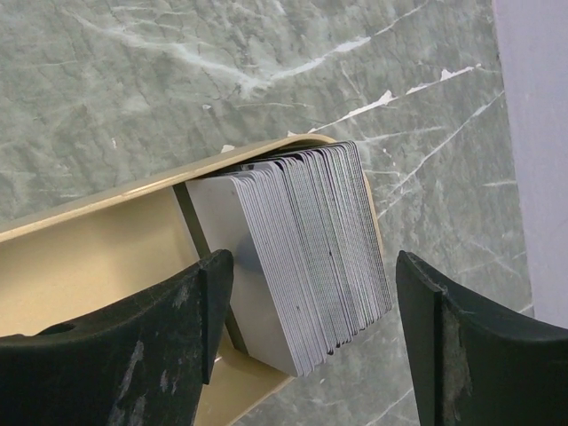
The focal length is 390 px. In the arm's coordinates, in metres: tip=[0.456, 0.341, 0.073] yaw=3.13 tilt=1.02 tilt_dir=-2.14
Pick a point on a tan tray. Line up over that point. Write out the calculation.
Tan tray: pixel (53, 265)
Going straight down, the gripper lands at: (306, 257)
Offset right in the picture ~ -0.078 m
Offset up in the picture ~ -0.001 m
Picture right, in the arm's axes = (cos(yaw), sin(yaw)) = (cos(3.13), sin(3.13)) = (-1.000, 0.012)
Picture up, in the arm's axes = (-sin(yaw), cos(yaw)) = (-0.012, -1.000)
Move = offset right * picture right + offset up * picture up = -0.078 * (-1.000, 0.012) + (-0.001) * (-0.012, -1.000) = (0.078, 0.000) m
Target = tip + move = (0.456, 0.341) + (0.078, 0.000) = (0.534, 0.341) m
Distance to move = sqrt(0.078**2 + 0.000**2) = 0.078 m
Lined up to begin with (within 0.02 m)? 0.078 >= 0.02, so no
